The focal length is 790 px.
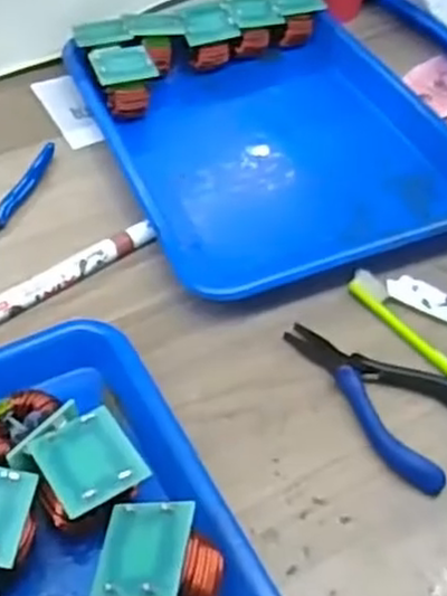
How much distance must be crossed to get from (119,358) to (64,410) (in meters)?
0.06

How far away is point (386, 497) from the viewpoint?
44.8 cm

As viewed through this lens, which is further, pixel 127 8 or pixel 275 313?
pixel 127 8

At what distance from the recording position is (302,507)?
1.445ft

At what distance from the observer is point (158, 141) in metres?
0.66

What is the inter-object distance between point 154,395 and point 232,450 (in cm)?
5.5

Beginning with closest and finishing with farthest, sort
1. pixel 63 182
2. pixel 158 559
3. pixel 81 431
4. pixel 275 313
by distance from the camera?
1. pixel 158 559
2. pixel 81 431
3. pixel 275 313
4. pixel 63 182

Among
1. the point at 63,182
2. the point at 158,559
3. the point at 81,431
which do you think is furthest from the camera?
the point at 63,182

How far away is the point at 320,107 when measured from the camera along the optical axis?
68.5 cm

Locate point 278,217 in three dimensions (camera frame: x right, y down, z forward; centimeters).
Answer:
(4.1, -6.1, 60.2)

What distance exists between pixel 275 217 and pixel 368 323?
0.398ft

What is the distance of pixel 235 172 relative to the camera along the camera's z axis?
63.8 cm

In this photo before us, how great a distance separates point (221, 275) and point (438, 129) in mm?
238

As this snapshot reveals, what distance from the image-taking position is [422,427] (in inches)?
18.89

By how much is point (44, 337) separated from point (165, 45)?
33.0 cm

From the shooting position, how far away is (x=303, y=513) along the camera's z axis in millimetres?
438

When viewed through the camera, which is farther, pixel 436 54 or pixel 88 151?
pixel 436 54

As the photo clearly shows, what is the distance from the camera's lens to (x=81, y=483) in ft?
1.26

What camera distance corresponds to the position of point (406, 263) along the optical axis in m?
0.56

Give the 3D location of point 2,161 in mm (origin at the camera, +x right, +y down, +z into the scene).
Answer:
(-177, -109, 621)

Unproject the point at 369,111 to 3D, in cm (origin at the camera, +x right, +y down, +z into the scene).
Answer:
(12.2, -15.8, 67.0)

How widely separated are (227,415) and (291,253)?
0.442 feet

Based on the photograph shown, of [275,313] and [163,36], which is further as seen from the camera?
[163,36]
